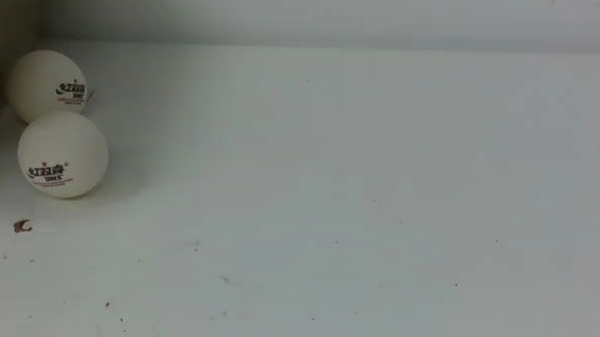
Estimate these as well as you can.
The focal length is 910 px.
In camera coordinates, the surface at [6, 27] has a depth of 497 millimeters.
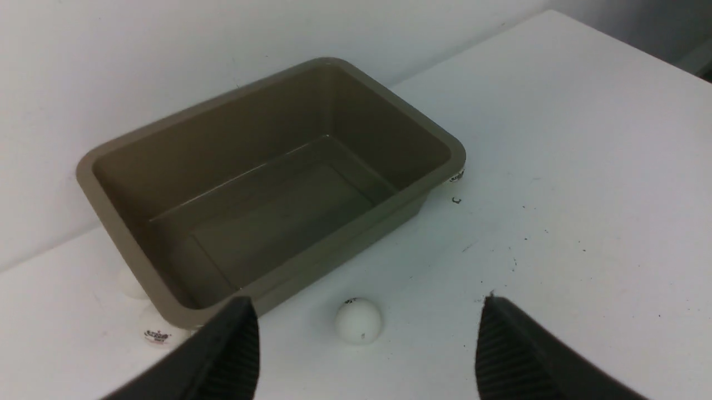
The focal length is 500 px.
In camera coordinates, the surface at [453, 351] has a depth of 442 millimeters.
